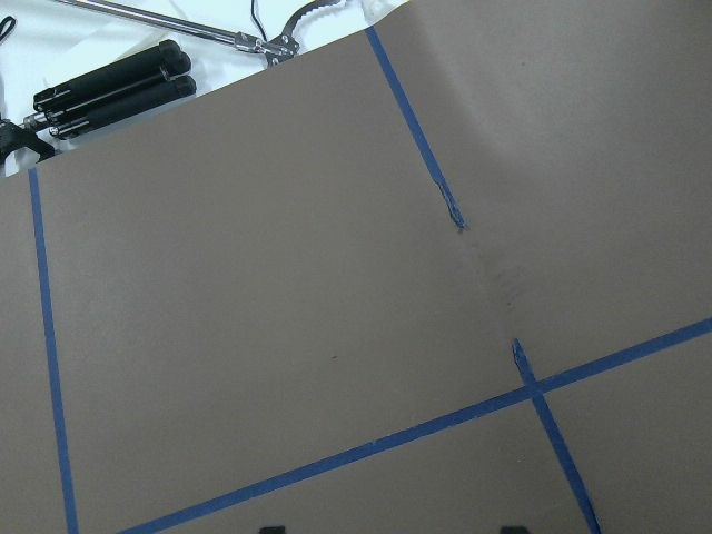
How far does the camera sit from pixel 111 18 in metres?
0.761

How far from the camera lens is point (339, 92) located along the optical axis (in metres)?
0.531

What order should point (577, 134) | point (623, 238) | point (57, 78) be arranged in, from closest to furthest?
point (623, 238), point (577, 134), point (57, 78)

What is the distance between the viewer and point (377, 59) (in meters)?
0.535

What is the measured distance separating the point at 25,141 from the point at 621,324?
0.727 meters

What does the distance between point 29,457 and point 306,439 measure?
26.2cm

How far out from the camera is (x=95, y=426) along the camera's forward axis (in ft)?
1.534

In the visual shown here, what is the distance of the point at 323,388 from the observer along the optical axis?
1.445 feet

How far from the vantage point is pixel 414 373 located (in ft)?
1.413

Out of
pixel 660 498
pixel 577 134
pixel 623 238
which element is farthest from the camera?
pixel 577 134

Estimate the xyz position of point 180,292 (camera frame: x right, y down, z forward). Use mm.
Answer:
(-168, 21, 493)

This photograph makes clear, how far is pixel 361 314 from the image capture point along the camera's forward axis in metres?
0.455

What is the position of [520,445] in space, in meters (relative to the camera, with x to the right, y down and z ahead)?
(0.126, 0.135, 0.399)

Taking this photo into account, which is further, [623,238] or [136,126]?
[136,126]

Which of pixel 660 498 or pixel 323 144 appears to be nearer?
pixel 660 498

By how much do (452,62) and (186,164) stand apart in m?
0.290

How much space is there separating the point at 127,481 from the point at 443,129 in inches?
16.82

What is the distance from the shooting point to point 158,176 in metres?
0.540

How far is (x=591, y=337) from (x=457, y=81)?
273mm

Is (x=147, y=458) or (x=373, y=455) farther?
(x=147, y=458)

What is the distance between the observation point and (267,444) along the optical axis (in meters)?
0.435

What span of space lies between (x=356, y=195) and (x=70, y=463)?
0.355 meters

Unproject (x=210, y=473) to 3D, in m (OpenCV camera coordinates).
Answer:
(-0.123, 0.171, 0.436)
